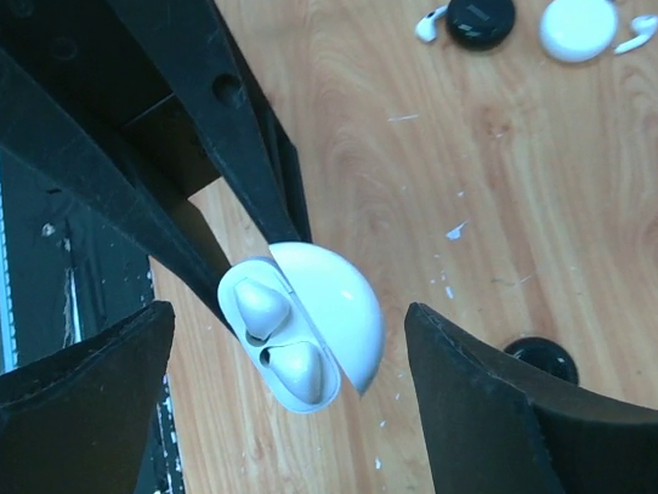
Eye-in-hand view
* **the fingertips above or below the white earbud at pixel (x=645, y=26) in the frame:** below
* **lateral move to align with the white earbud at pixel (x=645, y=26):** 0.240 m right
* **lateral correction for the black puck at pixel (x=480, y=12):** right
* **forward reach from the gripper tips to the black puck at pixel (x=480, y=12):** 0.265 m
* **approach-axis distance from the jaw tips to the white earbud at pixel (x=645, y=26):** 0.249 m
